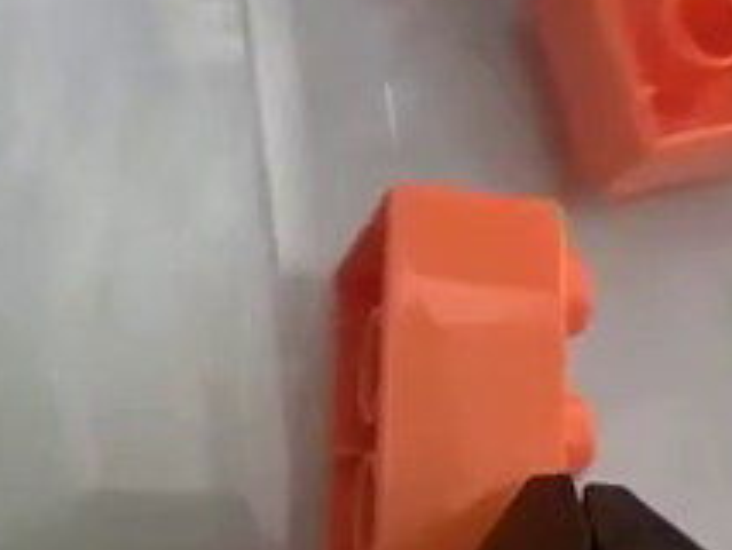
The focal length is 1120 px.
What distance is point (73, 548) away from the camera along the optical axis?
123 millimetres

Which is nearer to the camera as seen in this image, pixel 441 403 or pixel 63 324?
pixel 441 403

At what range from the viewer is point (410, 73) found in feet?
0.470

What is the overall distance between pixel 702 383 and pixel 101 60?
8.1 centimetres

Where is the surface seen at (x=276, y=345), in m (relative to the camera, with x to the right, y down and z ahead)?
(-0.010, 0.008, 0.131)

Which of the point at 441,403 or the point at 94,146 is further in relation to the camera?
the point at 94,146

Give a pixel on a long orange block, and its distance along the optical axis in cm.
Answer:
[427,427], 10.5 cm

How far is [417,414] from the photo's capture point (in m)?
0.106

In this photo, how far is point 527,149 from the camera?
0.143 meters

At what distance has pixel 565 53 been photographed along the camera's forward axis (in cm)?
14.4

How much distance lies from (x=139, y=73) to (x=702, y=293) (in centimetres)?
7.3

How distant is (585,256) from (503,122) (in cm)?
2.0

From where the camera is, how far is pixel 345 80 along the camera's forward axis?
0.461ft

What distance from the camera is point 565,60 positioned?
14.5 centimetres

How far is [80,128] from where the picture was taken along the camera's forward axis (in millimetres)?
132

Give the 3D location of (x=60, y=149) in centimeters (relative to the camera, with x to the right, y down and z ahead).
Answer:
(-3.4, -1.4, 13.1)

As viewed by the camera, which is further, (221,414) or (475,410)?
(221,414)

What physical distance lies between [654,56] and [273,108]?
48 millimetres
